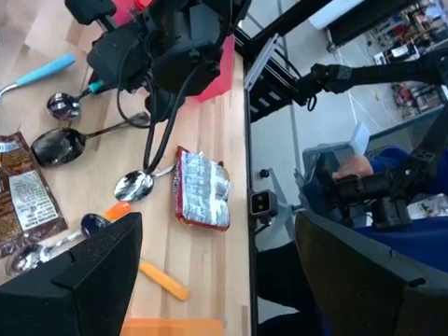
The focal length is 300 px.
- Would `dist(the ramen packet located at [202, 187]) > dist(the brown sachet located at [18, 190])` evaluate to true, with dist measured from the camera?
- Yes.
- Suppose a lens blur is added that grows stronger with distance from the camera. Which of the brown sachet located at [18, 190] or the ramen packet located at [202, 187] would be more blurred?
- The ramen packet.
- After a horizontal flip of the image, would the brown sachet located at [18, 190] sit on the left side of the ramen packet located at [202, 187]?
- No.
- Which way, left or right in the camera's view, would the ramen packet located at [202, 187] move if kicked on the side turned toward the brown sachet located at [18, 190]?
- Right.
